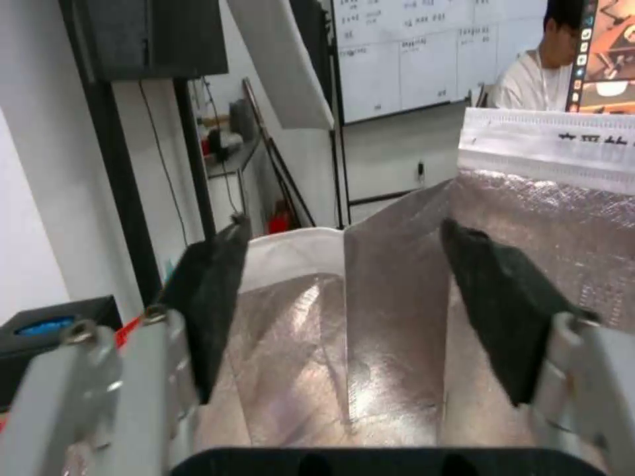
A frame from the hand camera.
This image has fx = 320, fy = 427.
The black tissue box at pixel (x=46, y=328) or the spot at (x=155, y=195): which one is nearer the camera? It's the black tissue box at pixel (x=46, y=328).
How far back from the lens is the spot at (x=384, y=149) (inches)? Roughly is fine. Somewhere near 110 inches.
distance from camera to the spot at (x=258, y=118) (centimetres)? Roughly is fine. It's about 265 centimetres away.
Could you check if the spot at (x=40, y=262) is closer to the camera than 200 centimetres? Yes
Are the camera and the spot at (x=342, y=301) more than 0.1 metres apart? Yes
